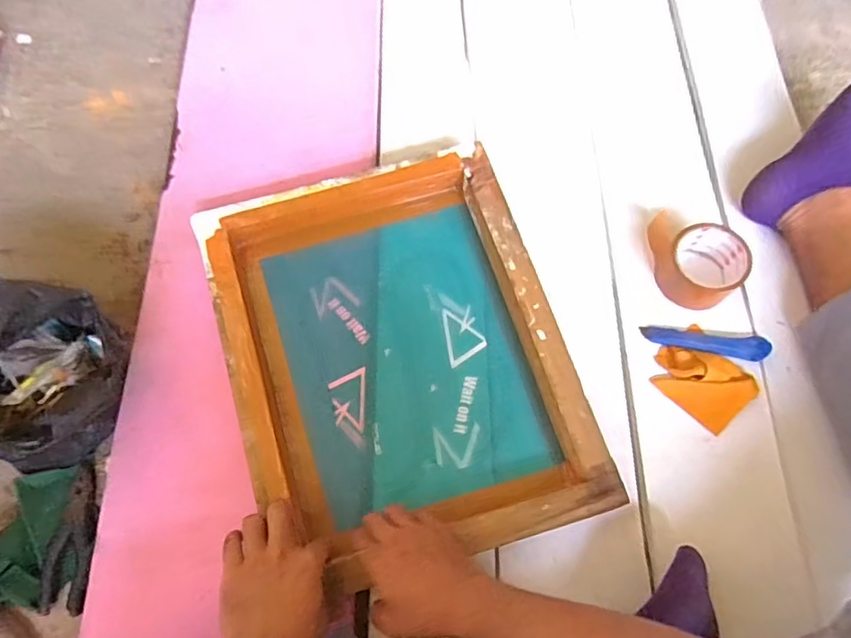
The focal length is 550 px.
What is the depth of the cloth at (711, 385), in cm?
64.7
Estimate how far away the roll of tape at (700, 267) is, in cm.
67.3
